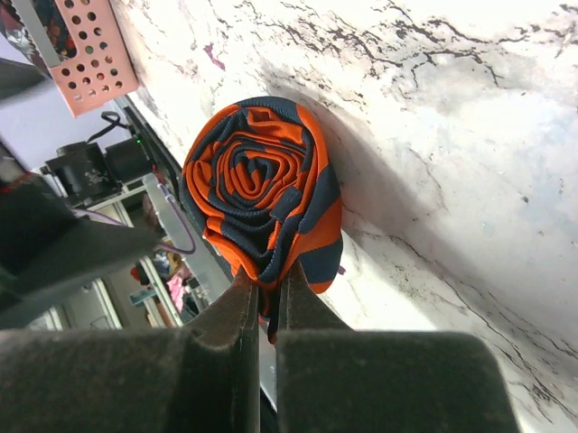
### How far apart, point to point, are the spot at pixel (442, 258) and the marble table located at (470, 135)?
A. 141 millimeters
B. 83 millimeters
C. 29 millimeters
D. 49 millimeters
D

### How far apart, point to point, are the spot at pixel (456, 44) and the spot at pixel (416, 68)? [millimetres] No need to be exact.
14 millimeters

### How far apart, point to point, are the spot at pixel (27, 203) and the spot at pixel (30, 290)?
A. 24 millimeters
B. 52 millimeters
B

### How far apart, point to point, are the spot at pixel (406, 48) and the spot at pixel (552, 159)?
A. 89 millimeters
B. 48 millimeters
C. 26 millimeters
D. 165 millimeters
B

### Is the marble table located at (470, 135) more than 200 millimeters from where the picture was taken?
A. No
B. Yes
A

